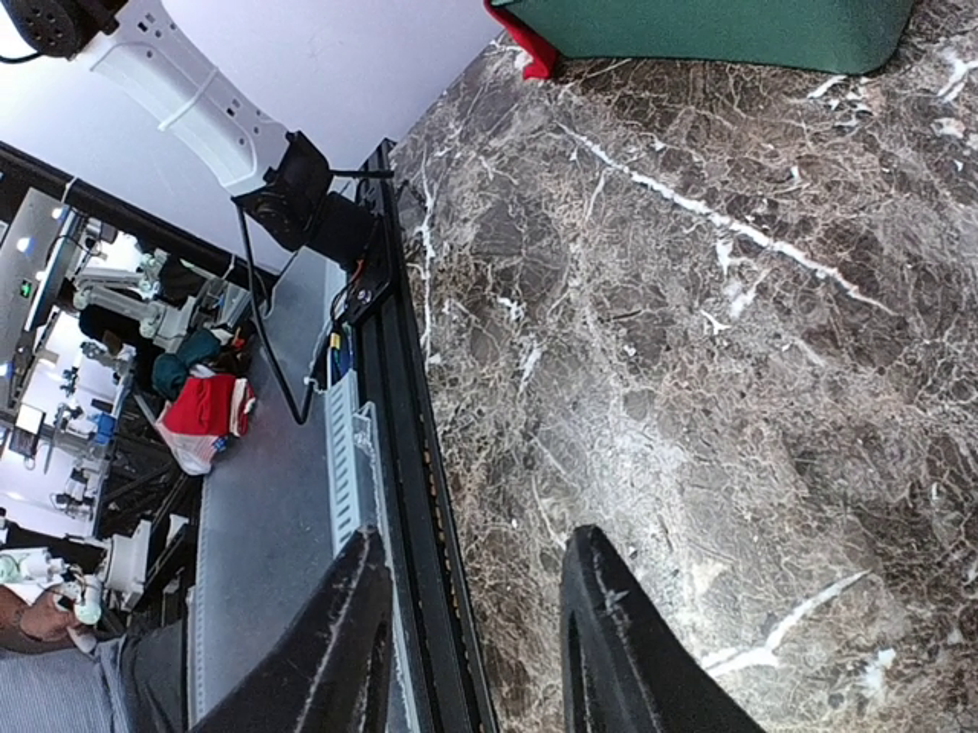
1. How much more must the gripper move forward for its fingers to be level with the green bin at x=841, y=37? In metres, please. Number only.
0.18
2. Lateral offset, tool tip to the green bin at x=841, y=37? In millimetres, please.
168 to the right
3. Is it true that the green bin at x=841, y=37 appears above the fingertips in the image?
yes
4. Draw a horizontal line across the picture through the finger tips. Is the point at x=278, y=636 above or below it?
below
